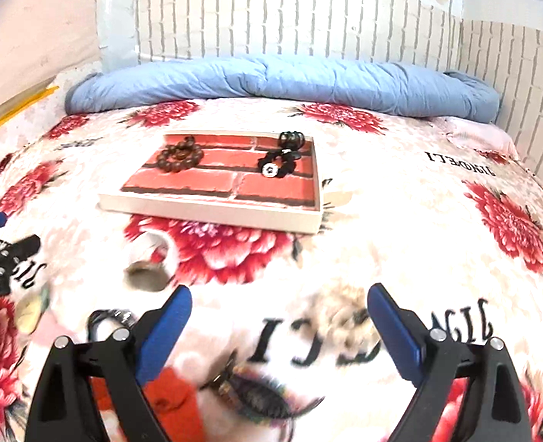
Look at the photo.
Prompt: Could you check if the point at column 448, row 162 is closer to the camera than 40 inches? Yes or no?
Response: Yes

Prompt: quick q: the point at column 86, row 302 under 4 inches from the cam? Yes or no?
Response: No

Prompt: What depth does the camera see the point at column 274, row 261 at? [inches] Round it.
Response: About 10 inches.

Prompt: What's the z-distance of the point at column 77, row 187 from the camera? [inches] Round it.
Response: About 14 inches from the camera.

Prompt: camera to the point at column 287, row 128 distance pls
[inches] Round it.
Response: The depth is 21 inches.

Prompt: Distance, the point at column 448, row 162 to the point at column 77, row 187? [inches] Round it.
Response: Estimated: 34 inches.

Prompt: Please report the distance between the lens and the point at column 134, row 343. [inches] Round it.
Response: The depth is 3 inches.

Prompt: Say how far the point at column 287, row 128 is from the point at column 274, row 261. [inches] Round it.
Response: Straight line: 15 inches.

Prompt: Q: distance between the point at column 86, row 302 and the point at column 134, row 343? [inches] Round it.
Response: About 9 inches apart.

